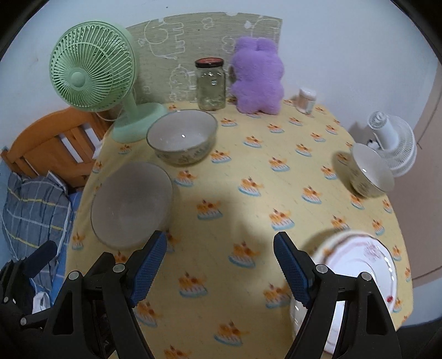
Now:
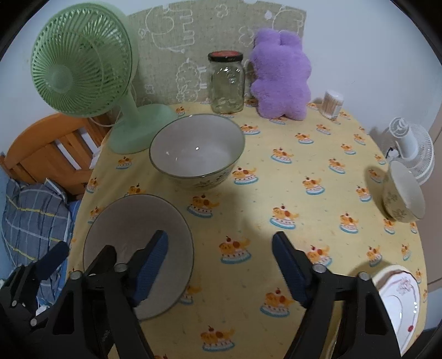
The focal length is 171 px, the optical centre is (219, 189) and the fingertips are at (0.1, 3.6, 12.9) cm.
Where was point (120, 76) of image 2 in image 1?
[125, 78]
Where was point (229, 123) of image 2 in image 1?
[209, 115]
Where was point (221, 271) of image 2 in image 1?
[197, 225]
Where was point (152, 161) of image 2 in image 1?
[149, 143]
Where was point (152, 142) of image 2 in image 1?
[149, 131]
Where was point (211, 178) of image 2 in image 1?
[190, 152]
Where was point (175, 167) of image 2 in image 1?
[166, 147]
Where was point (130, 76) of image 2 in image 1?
[133, 78]
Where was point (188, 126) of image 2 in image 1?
[177, 119]
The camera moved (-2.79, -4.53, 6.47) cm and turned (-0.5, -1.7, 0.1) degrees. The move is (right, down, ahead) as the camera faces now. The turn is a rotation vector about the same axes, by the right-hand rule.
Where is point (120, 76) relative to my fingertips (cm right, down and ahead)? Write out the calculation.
Match in image 1: (125, 78)
Lens distortion: too large to triangulate
Estimated depth ≈ 16.5 cm
Right of the camera ≈ -13.6 cm
Down from the camera ≈ -15.4 cm
From the fingertips = (right, down, depth) − fingertips = (-13.6, -15.4, 16.5) − (0.1, 3.6, 12.9) = (-13.7, -19.0, 3.6) cm
Between the fingers? no
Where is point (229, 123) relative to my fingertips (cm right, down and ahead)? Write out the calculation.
Match in image 1: (209, 115)
Lens distortion: too large to triangulate
Estimated depth ≈ 23.2 cm
Right of the camera ≈ 1.4 cm
Down from the camera ≈ -9.6 cm
From the fingertips = (right, down, depth) − fingertips = (1.4, -9.6, 23.2) − (0.1, 3.6, 12.9) = (1.3, -13.2, 10.3) cm
Between the fingers? no
